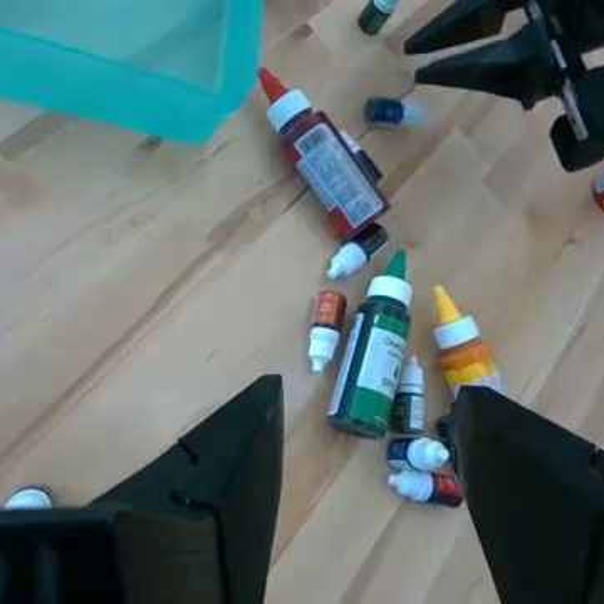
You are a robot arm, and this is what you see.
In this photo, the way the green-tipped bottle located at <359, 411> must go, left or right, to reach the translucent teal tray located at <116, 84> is left.
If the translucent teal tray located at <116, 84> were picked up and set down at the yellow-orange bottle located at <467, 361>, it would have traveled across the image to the right.
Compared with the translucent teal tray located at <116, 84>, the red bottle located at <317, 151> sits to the right in the photo.
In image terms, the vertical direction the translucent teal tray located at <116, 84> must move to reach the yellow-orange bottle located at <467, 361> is down.
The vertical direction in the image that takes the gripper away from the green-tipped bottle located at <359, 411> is up.
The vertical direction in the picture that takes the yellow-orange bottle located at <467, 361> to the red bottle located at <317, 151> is up.
